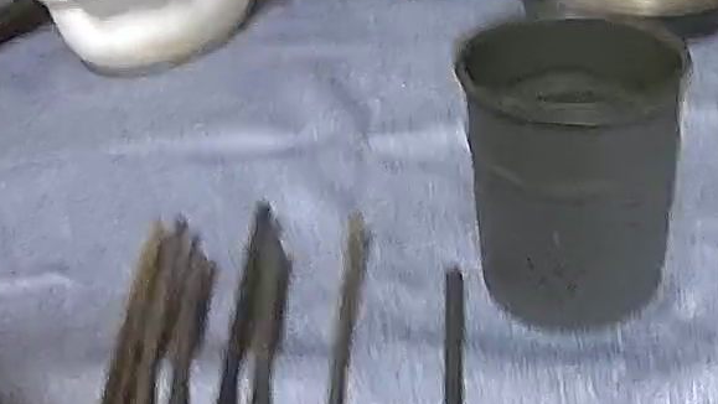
[request] To slide the dark grey cylindrical holder at pixel (571,167) to the horizontal centre of the photo, which way should it move, left or right?
[reply] Left
[request] Would you need to add to the dark grey cylindrical holder at pixel (571,167)'s x-coordinate to reach the centre's x?
[reply] No
